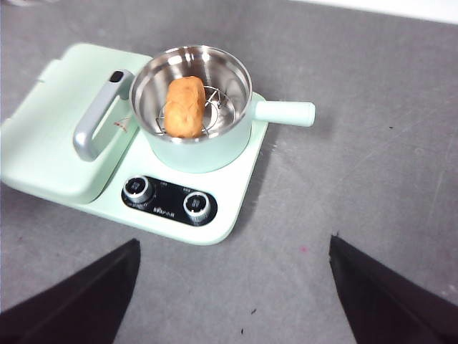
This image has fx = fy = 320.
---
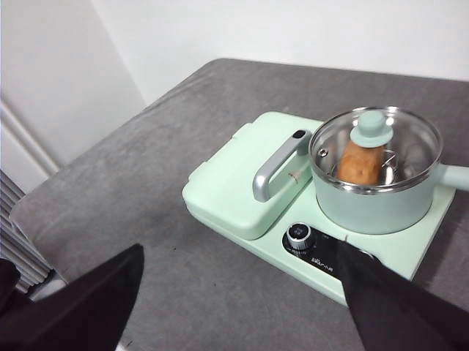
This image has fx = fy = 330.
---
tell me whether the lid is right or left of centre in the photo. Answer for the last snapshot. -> Right
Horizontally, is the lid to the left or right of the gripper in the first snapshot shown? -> Left
